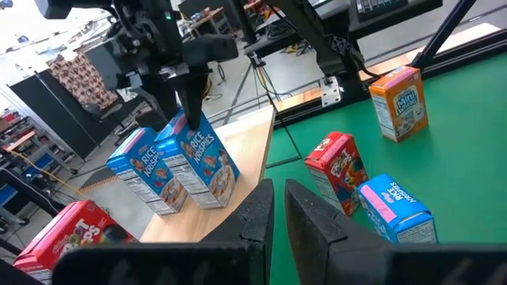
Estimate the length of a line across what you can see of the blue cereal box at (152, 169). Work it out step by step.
Actual span ~ 12.8 cm
Edge pixels: (123, 141), (184, 200)
Apparent span = sqrt((184 - 123)**2 + (200 - 141)**2) = 85 px
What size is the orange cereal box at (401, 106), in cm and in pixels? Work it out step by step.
Actual span ~ 12.8 cm
Edge pixels: (391, 71), (410, 135)
Apparent span = sqrt((410 - 391)**2 + (135 - 71)**2) = 67 px
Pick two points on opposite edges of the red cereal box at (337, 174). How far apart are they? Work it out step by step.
Actual span ~ 8.0 cm
Edge pixels: (317, 186), (362, 162)
Apparent span = sqrt((362 - 317)**2 + (186 - 162)**2) = 51 px
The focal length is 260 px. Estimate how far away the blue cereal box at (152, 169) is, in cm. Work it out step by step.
Distance = focal length * actual span / apparent span = 260 * 12.8 / 85 = 39.2 cm
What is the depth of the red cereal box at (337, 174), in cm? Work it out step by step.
Distance = focal length * actual span / apparent span = 260 * 8.0 / 51 = 40.8 cm
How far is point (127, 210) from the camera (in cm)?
261.2
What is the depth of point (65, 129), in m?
4.435
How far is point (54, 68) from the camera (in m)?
4.325
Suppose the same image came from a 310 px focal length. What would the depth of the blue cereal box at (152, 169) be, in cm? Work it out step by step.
Distance = focal length * actual span / apparent span = 310 * 12.8 / 85 = 46.7 cm
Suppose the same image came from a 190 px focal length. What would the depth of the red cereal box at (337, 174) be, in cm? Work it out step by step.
Distance = focal length * actual span / apparent span = 190 * 8.0 / 51 = 29.8 cm
